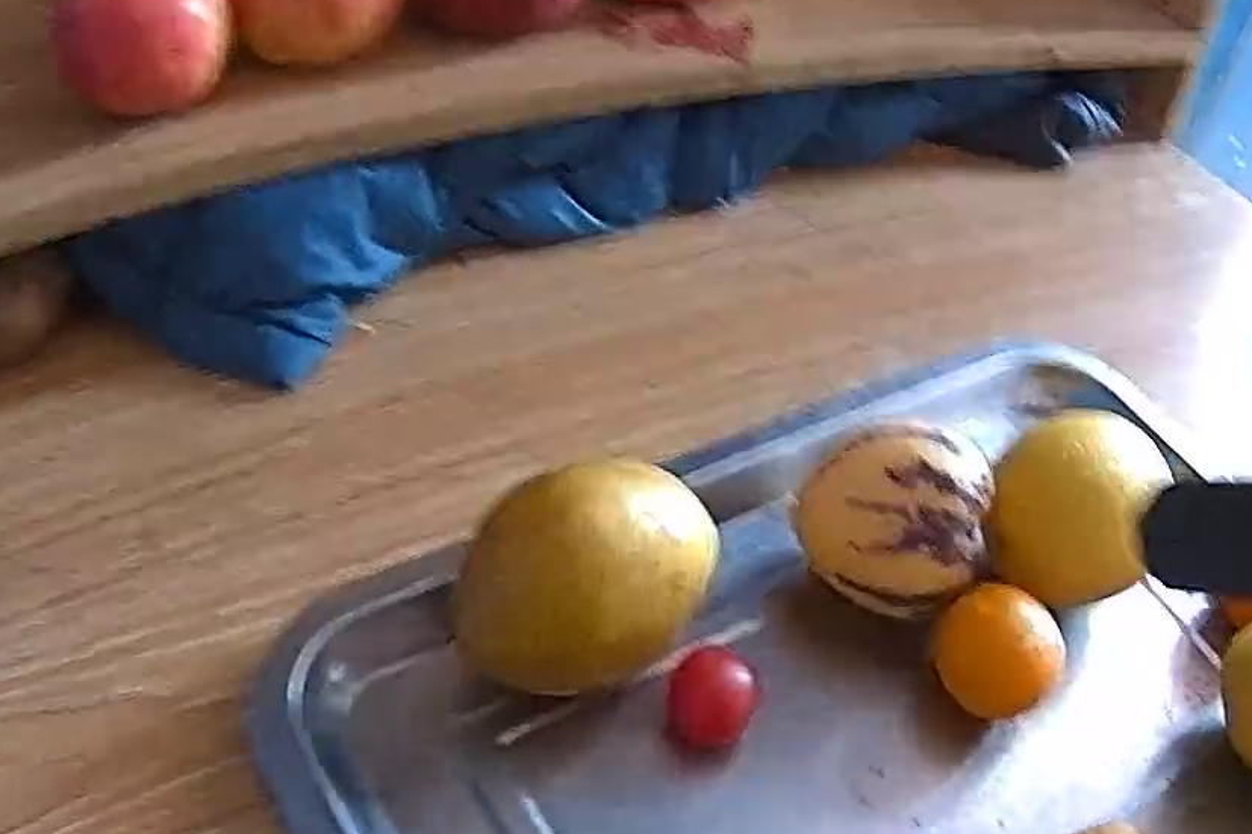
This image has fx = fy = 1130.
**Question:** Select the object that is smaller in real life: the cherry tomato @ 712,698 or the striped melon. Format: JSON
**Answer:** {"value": "cherry tomato"}

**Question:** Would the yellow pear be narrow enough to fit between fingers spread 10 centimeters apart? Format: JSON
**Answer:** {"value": true}

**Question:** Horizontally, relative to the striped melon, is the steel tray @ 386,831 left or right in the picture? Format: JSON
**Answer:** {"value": "left"}

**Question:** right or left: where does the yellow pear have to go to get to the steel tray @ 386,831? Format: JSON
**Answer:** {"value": "left"}

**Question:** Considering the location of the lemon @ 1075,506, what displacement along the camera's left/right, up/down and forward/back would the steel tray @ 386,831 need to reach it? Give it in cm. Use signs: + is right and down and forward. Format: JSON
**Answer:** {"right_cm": 18.2, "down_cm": -8.1, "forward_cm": 3.1}

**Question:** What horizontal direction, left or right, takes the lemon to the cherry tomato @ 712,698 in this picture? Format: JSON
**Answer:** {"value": "left"}

